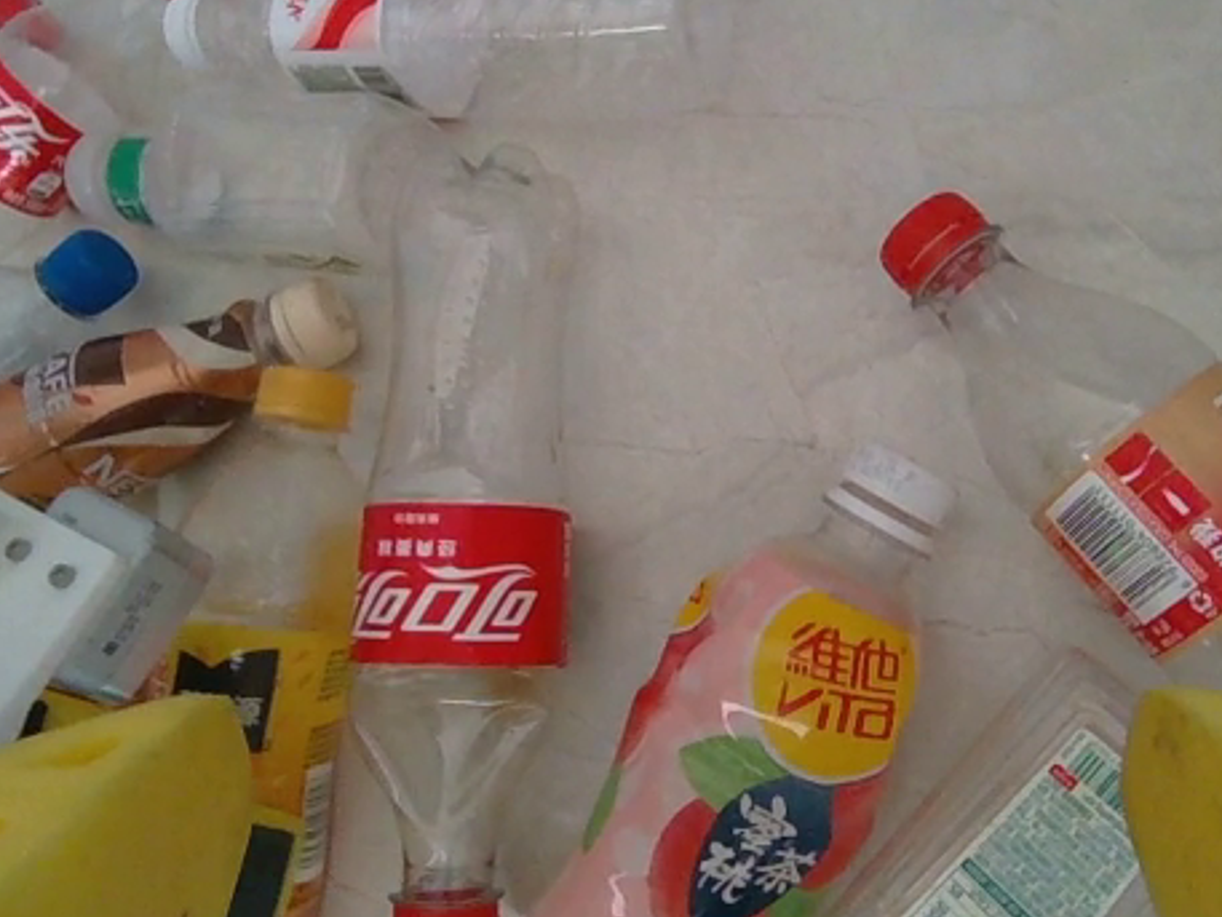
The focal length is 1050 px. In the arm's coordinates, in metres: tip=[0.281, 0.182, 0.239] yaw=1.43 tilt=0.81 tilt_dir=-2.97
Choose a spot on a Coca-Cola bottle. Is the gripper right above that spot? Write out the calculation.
Coca-Cola bottle: at (458, 589)
Going straight down, the gripper lands at: (910, 703)
Error right in the image: about -0.121 m
Error up in the image: about 0.030 m
Image right, in the arm's axes = (cos(yaw), sin(yaw)) = (cos(1.43), sin(1.43)) = (0.140, 0.990)
Image up, in the arm's axes = (-sin(yaw), cos(yaw)) = (-0.990, 0.140)
Move = error right * image right + error up * image up = -0.121 * (0.140, 0.990) + 0.030 * (-0.990, 0.140) = (-0.047, -0.116) m
Target = tip + move = (0.281, 0.182) + (-0.047, -0.116) = (0.234, 0.066) m
Length of the move = sqrt((-0.047)^2 + (-0.116)^2) = 0.125 m
Lined up (within 0.02 m)? 0.125 >= 0.02, so no
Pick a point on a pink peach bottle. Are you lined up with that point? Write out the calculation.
Pink peach bottle: at (760, 776)
Going straight down, the gripper lands at: (910, 703)
Error right in the image: about -0.034 m
Error up in the image: about -0.017 m
Image right, in the arm's axes = (cos(yaw), sin(yaw)) = (cos(1.43), sin(1.43)) = (0.140, 0.990)
Image up, in the arm's axes = (-sin(yaw), cos(yaw)) = (-0.990, 0.140)
Move = error right * image right + error up * image up = -0.034 * (0.140, 0.990) + (-0.017) * (-0.990, 0.140) = (0.012, -0.036) m
Target = tip + move = (0.281, 0.182) + (0.012, -0.036) = (0.293, 0.146) m
Length of the move = sqrt(0.012^2 + (-0.036)^2) = 0.038 m
Lined up (within 0.02 m)? 0.038 >= 0.02, so no
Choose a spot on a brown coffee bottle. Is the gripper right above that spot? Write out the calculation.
Brown coffee bottle: at (118, 388)
Going straight down, the gripper lands at: (910, 703)
Error right in the image: about -0.265 m
Error up in the image: about 0.105 m
Image right, in the arm's axes = (cos(yaw), sin(yaw)) = (cos(1.43), sin(1.43)) = (0.140, 0.990)
Image up, in the arm's axes = (-sin(yaw), cos(yaw)) = (-0.990, 0.140)
Move = error right * image right + error up * image up = -0.265 * (0.140, 0.990) + 0.105 * (-0.990, 0.140) = (-0.141, -0.248) m
Target = tip + move = (0.281, 0.182) + (-0.141, -0.248) = (0.140, -0.066) m
Length of the move = sqrt((-0.141)^2 + (-0.248)^2) = 0.285 m
Lined up (within 0.02 m)? 0.285 >= 0.02, so no
